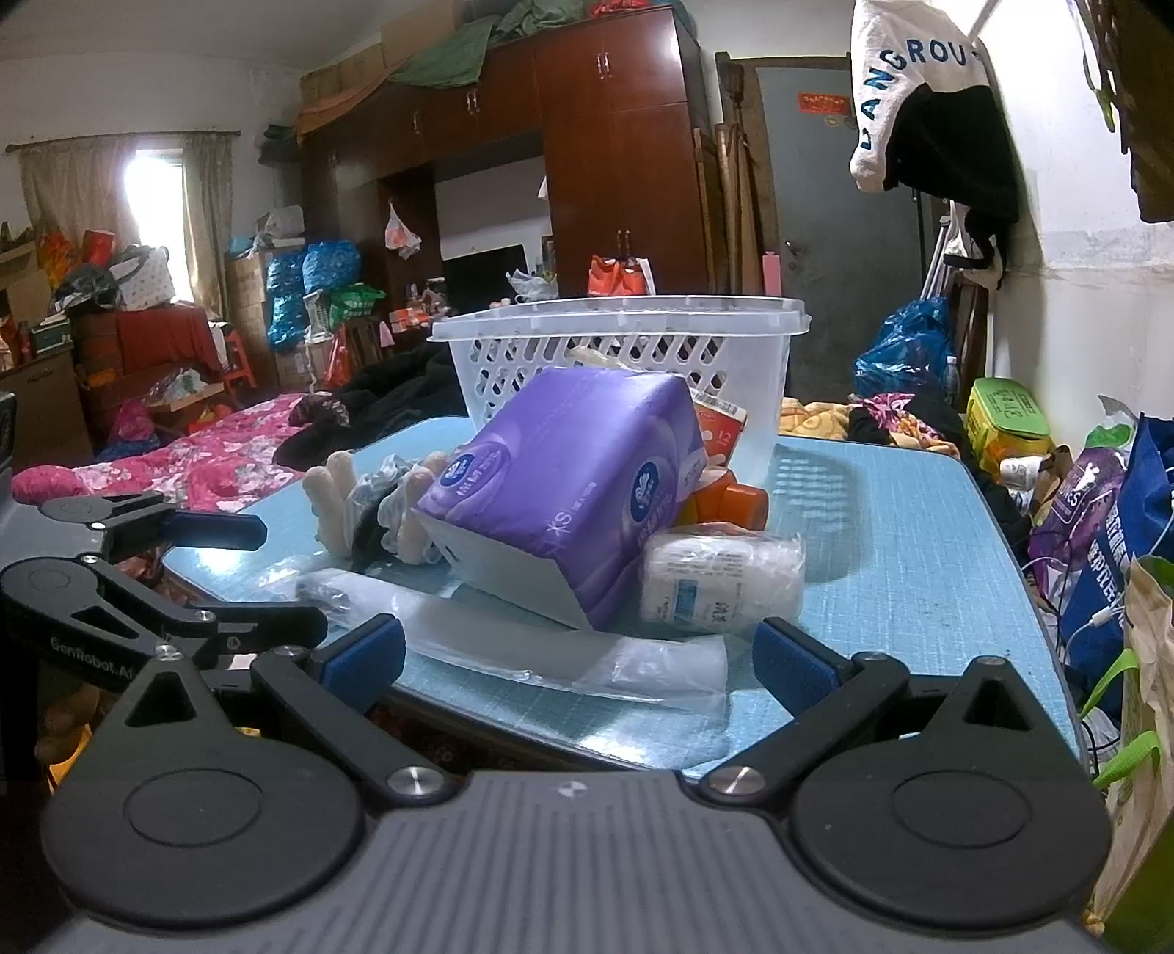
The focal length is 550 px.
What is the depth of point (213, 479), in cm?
112.8
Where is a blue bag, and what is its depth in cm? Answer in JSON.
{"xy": [910, 349], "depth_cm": 133.7}
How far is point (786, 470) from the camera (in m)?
0.409
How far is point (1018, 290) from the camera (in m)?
0.985
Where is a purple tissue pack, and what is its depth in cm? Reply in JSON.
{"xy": [544, 511], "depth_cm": 22.1}
